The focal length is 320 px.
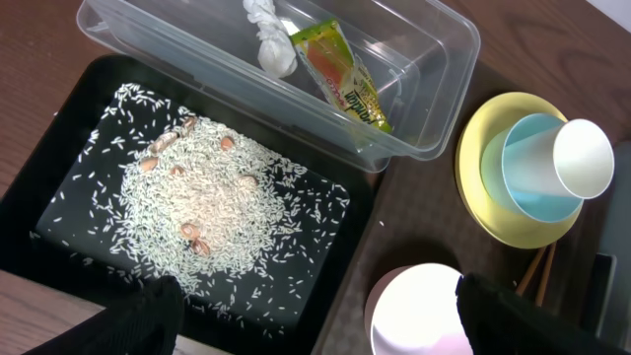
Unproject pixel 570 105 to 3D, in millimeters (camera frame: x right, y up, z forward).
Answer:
(340, 99, 427)

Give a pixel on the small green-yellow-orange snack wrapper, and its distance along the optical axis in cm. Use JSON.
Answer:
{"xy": [345, 79], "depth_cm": 33.1}

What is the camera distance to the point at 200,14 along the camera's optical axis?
31.7 cm

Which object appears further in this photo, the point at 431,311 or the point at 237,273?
the point at 431,311

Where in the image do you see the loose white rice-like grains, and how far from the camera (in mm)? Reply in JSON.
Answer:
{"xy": [208, 198], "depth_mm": 305}

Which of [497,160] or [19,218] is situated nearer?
[19,218]

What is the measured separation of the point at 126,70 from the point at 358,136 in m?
0.215

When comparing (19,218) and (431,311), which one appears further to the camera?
(431,311)

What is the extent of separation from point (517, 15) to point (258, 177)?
1.313ft

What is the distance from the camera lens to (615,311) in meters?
0.365

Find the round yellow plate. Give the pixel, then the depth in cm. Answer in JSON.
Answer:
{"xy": [473, 187], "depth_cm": 37.0}

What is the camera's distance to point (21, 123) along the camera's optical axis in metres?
0.274

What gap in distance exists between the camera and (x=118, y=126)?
0.955 feet

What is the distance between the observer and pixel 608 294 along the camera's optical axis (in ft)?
1.233

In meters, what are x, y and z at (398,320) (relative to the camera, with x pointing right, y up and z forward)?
(0.084, -0.150, 0.335)

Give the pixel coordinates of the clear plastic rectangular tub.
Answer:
(434, 59)

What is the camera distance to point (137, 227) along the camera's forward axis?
28.8 centimetres

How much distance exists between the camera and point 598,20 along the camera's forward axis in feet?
1.482

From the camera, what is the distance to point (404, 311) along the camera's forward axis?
337mm

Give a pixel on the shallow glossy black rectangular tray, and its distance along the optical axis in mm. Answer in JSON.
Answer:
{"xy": [69, 148], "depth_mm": 272}

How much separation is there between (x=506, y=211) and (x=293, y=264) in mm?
260

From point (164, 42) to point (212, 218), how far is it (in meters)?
0.155
